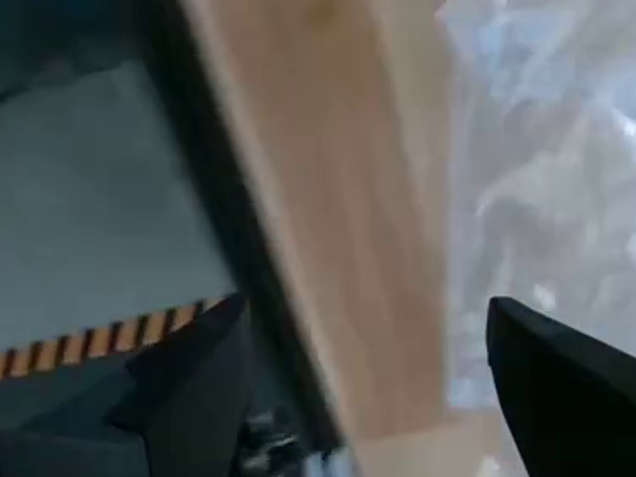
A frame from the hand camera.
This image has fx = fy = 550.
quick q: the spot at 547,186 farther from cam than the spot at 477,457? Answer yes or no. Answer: no
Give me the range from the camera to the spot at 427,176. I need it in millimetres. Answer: 179 mm
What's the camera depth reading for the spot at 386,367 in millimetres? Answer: 218 mm
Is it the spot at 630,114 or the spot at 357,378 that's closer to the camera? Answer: the spot at 630,114
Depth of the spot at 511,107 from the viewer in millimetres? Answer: 167 mm
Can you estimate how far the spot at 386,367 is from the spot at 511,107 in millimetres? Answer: 110 mm
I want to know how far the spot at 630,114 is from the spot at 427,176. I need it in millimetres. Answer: 65 mm
